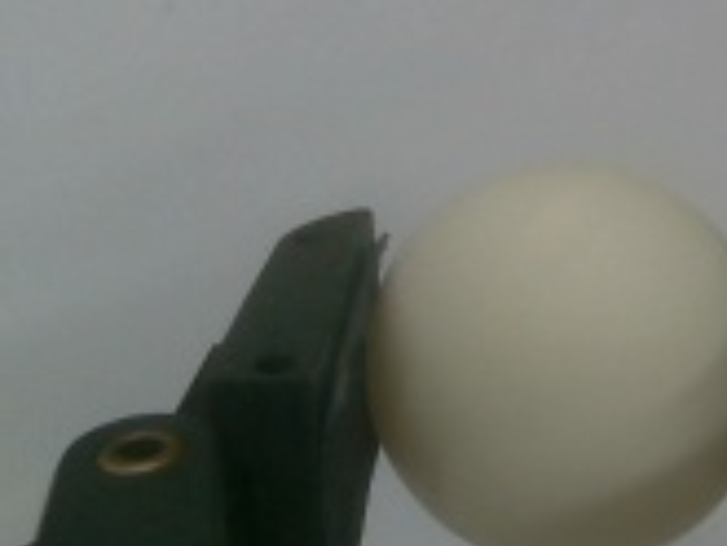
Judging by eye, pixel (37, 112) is 10 in from the camera.
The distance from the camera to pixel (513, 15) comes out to 11 in.
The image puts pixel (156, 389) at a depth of 8 in.
